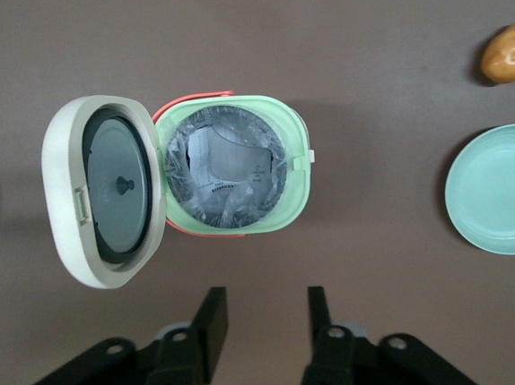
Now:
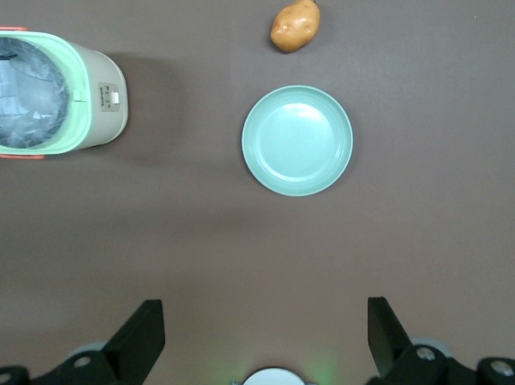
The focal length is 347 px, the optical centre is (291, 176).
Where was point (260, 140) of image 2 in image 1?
[464, 190]
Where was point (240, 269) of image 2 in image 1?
[435, 342]
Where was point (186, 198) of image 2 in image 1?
[370, 261]
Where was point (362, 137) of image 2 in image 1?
out of view
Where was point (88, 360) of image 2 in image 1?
on the gripper
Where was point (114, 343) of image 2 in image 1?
on the gripper
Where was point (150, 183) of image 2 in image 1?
[328, 245]
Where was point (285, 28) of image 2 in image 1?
[512, 57]
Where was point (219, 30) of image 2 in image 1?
[411, 66]
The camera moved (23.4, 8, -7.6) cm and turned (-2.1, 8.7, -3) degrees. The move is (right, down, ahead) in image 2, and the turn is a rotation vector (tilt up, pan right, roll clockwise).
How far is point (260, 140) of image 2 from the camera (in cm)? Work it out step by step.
Match in image 1: (464, 190)
Lens distortion: small
Corrected for the turn = (464, 190) rotated by (2.1, -8.7, 3) degrees = (402, 184)
Shift in x = 402 − 260 = 142 px
Pixels from centre = 402 − 291 = 111 px
Depth = (focal length × move right − pixels from centre × move ahead) / shift = (347 × 23.4 − 111 × (-7.6)) / 142 = (8119.8 − (-843.6)) / 142 = 8963.4 / 142 = 63.1 cm
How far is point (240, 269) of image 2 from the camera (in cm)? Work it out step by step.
Match in image 1: (435, 342)
Lens distortion: small
Corrected for the turn = (435, 342) rotated by (2.1, -8.7, 3) degrees = (367, 325)
Shift in x = 367 − 240 = 127 px
Pixels from centre = 367 − 291 = 76 px
Depth = (focal length × move right − pixels from centre × move ahead) / shift = (347 × 23.4 − 76 × (-7.6)) / 127 = (8119.8 − (-577.6)) / 127 = 8697.4 / 127 = 68.5 cm
